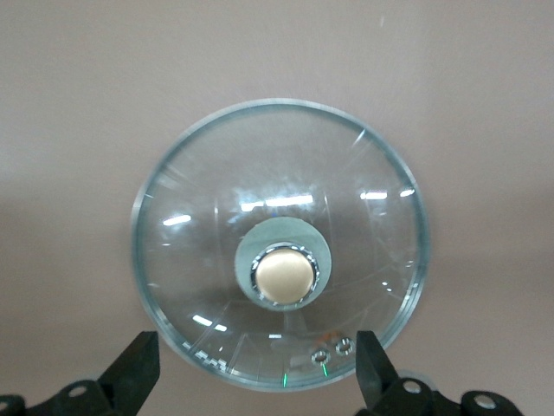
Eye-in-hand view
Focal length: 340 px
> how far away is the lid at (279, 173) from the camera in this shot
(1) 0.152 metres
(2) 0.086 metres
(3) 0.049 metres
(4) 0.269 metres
4
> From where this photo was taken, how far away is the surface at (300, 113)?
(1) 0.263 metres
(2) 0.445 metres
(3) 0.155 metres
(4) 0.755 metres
1
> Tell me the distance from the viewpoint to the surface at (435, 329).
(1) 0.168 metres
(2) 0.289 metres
2
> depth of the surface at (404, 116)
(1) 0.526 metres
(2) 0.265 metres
2
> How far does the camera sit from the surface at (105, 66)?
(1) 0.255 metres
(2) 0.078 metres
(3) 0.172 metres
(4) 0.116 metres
1
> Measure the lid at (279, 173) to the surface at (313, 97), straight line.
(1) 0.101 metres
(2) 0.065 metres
2
